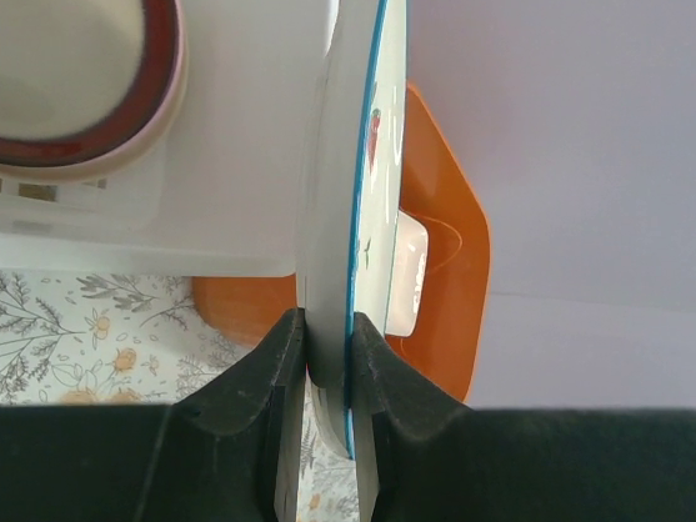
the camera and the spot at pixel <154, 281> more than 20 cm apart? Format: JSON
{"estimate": true}
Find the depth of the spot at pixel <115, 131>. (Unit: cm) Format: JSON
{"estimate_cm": 30.1}
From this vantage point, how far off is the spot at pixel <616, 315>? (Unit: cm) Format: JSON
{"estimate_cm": 93.1}
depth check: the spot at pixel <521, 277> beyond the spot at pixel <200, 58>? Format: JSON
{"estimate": true}
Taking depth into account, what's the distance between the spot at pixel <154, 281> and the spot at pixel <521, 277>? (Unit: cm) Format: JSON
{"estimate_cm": 72.2}
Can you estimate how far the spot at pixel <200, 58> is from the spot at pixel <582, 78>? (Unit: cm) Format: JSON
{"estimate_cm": 34.1}
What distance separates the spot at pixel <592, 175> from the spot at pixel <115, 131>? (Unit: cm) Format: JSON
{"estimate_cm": 52.5}
